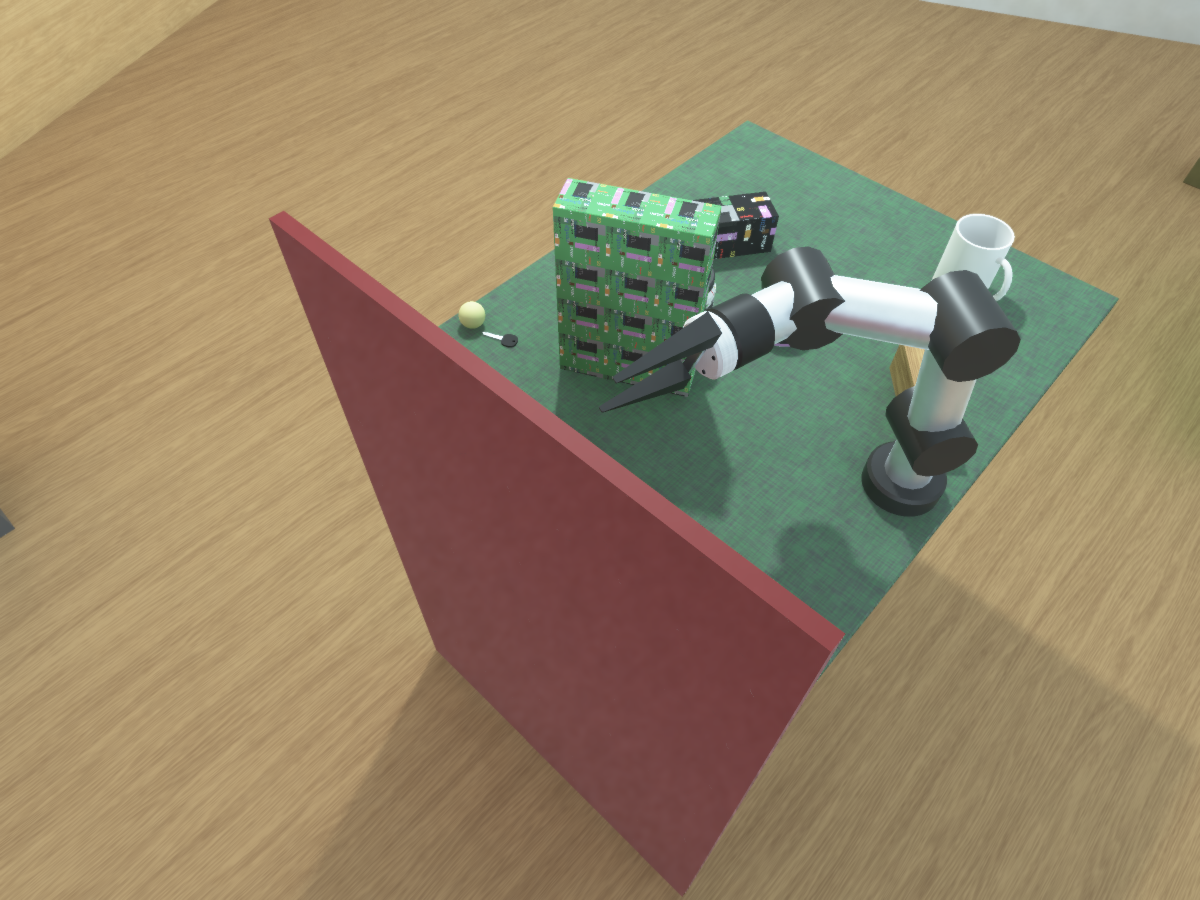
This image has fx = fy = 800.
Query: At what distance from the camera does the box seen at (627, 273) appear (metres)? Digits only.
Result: 0.99
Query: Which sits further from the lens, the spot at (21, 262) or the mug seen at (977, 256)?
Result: spot at (21, 262)
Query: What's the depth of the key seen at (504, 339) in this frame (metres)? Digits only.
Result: 1.20
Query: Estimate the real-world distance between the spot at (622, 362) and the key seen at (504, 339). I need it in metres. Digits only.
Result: 0.20
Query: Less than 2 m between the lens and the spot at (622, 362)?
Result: Yes
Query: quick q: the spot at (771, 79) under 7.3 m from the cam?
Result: Yes
